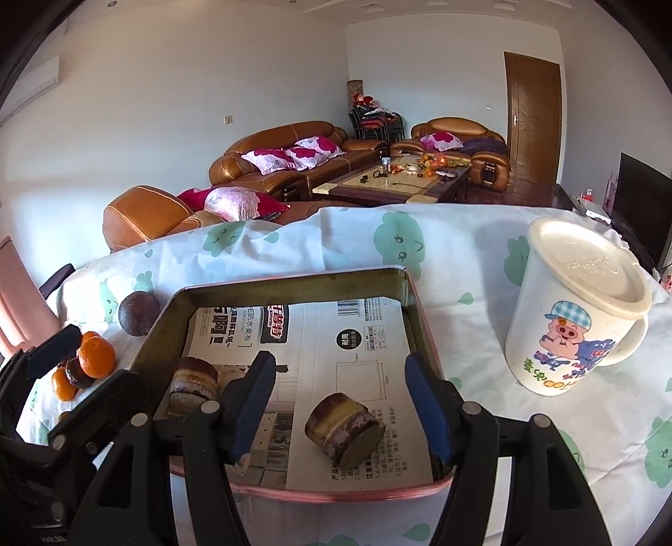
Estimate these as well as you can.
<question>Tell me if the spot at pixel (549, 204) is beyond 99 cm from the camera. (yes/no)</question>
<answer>yes</answer>
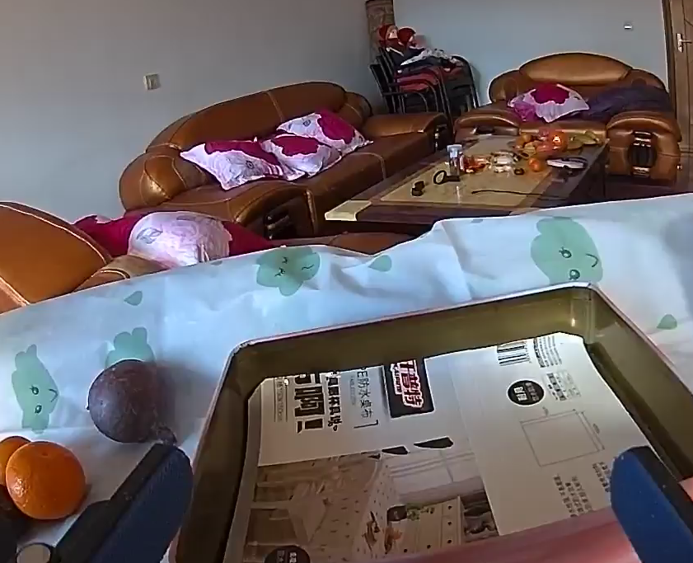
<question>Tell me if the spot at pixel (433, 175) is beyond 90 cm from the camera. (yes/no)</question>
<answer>yes</answer>
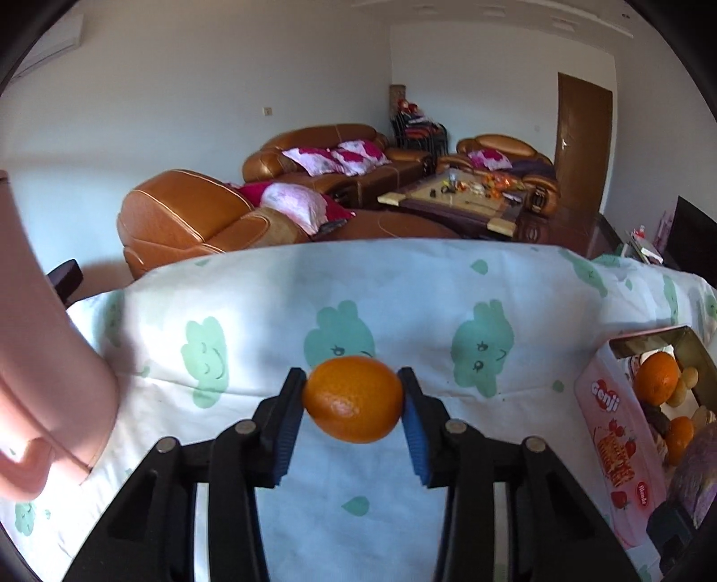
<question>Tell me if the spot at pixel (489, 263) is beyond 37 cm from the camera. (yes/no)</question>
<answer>no</answer>
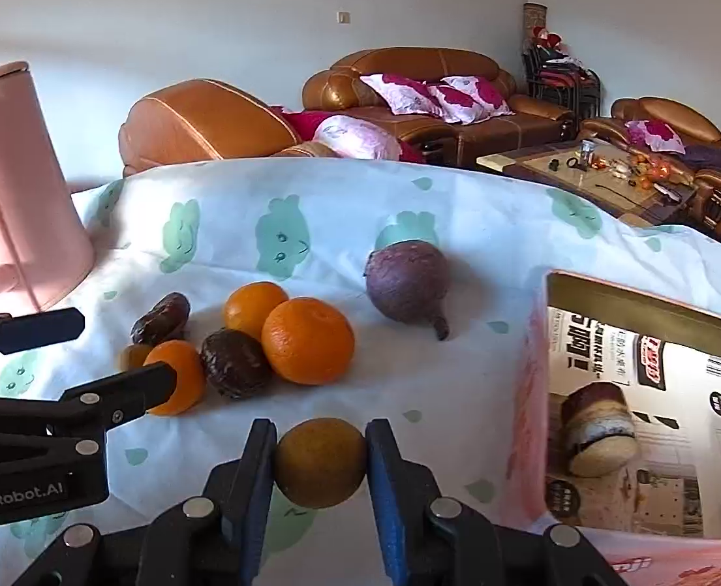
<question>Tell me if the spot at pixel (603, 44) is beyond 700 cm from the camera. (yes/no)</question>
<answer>no</answer>
